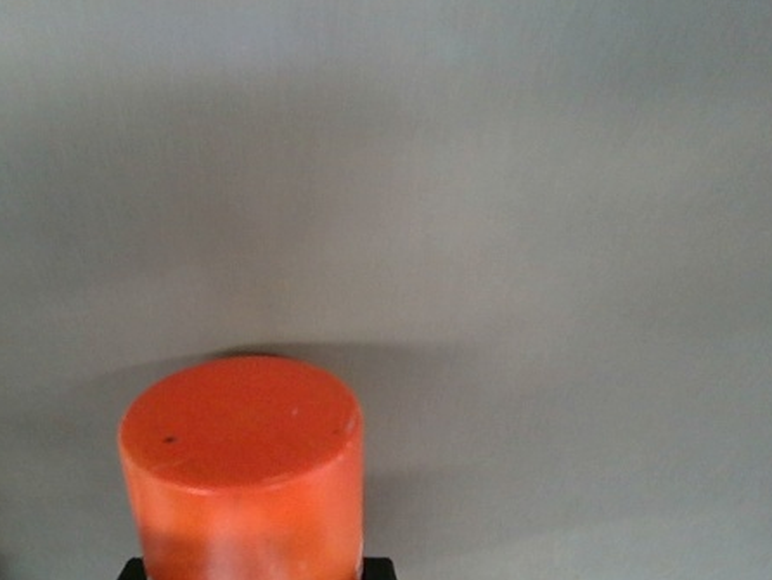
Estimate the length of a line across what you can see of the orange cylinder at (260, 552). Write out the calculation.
Actual size ≈ 4.2 cm
Endpoints: (142, 552), (360, 552)
Apparent size = 360 - 142 = 218 px
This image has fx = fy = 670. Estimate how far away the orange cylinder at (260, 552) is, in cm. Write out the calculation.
Depth = focal length · actual size / apparent size = 670 · 4.2 / 218 = 12.9 cm
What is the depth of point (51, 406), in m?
0.157
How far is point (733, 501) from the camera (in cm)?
17.8
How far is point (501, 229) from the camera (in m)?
0.142
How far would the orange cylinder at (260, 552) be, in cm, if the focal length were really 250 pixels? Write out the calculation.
Depth = focal length · actual size / apparent size = 250 · 4.2 / 218 = 4.8 cm
